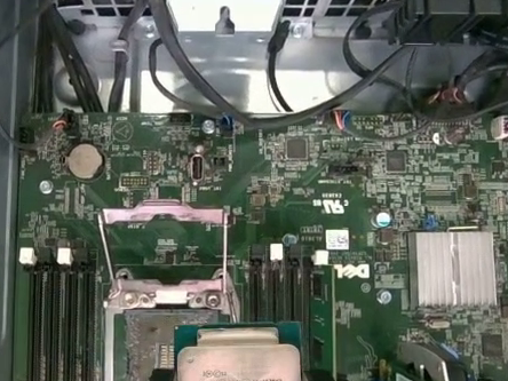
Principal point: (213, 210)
> x, y, z in cm of the finned heatsink relative to the camera (x right, y forward, z up)?
13.0, 24.7, -3.3
